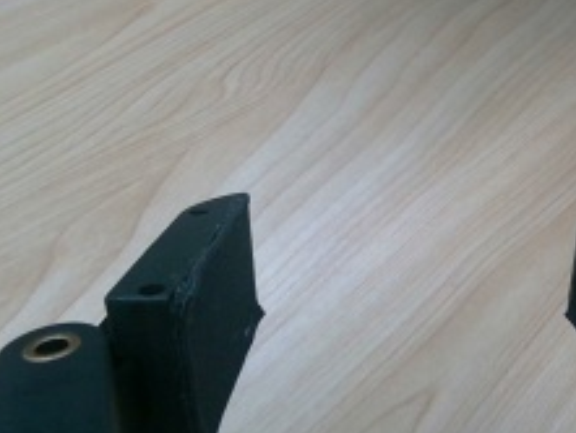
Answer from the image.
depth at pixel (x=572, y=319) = 4.2 in
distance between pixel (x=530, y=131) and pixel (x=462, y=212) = 2.3 in
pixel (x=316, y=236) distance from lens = 8.2 in
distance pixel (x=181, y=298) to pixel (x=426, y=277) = 5.1 in
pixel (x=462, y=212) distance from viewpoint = 8.3 in
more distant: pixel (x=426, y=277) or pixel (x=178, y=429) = pixel (x=426, y=277)
